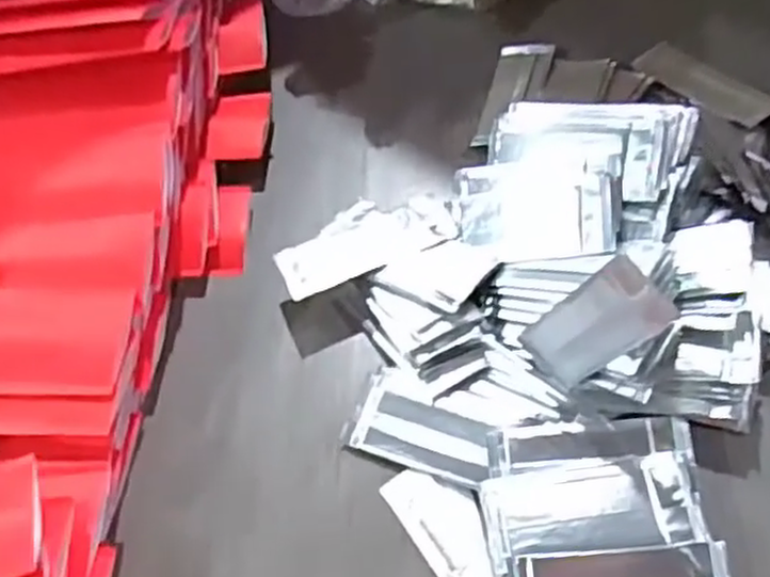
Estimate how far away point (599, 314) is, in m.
0.464
